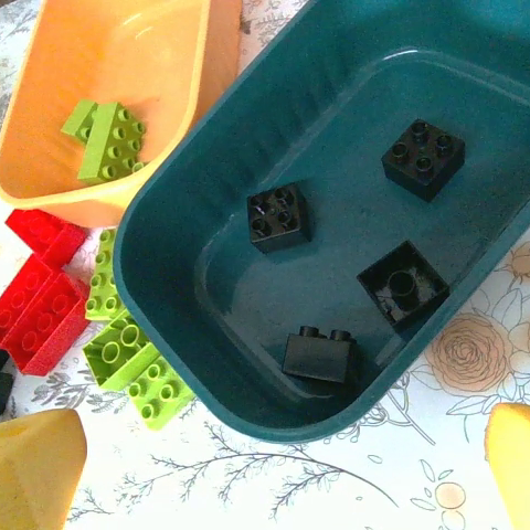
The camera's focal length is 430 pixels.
Query: Would pulling the orange tub at x=160, y=57 to the left bring it closer to the centre of the photo?
Result: no
Query: If a tape measure were stretched from the lime green lego at x=160, y=394 to the red lego at x=52, y=237, which way would it unroll in the image, right or left?
Result: left
Query: Stitching this image onto the left end of a panorama, would the lime green lego at x=160, y=394 sit nearer the stitch line than the far edge?
Result: no
